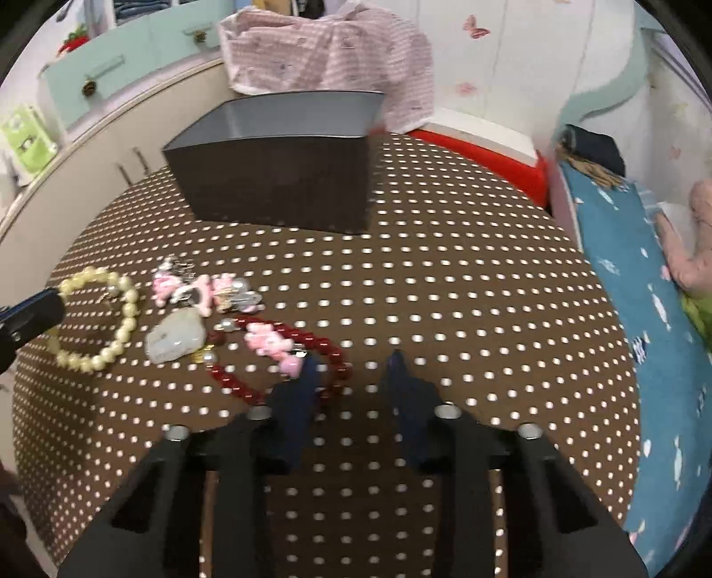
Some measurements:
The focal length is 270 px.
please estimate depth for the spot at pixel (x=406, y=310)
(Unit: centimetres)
14.5 centimetres
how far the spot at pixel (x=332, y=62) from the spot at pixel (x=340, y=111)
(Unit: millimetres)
645 millimetres
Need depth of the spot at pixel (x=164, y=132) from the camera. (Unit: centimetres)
60.0 centimetres
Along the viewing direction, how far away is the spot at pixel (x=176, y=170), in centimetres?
15.0 centimetres
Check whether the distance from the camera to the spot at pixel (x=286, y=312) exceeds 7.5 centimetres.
yes
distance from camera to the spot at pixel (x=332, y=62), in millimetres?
534 millimetres
